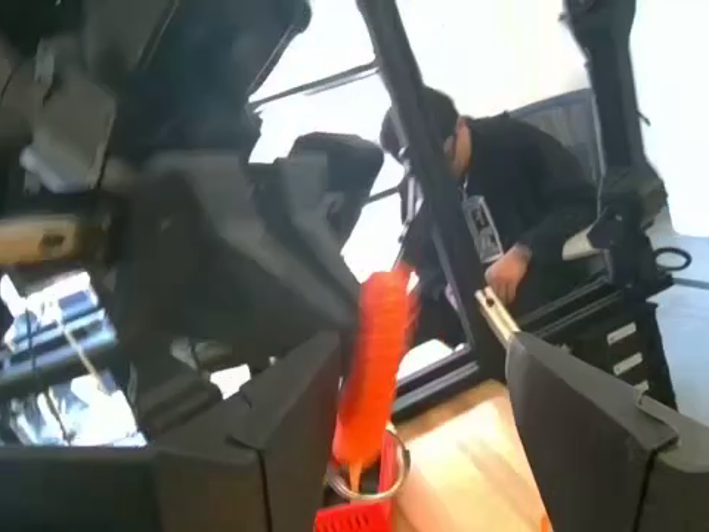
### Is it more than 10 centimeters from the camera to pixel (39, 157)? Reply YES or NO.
YES

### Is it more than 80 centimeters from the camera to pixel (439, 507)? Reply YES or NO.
NO

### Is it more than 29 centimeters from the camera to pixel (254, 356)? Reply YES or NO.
NO

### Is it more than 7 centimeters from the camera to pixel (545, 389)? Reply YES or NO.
YES

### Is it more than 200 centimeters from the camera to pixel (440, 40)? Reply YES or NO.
YES

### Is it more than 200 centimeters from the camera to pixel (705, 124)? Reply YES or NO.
YES

